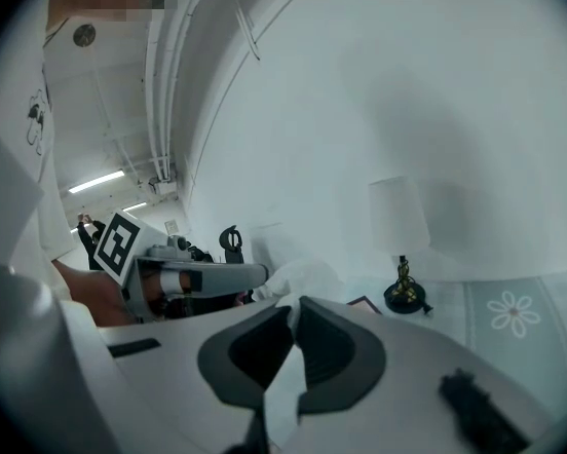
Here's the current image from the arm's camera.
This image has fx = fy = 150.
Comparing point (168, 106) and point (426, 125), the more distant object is point (168, 106).
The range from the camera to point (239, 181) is one hundred fifteen centimetres.
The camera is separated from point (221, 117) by one hundred nine centimetres.
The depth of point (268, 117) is seventy-one centimetres.
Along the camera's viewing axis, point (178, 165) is three hundred thirty-four centimetres out.
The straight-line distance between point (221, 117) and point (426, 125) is one hundred thirty-nine centimetres.
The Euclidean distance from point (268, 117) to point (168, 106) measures one hundred fifty-three centimetres.
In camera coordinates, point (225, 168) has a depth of one hundred thirty centimetres.
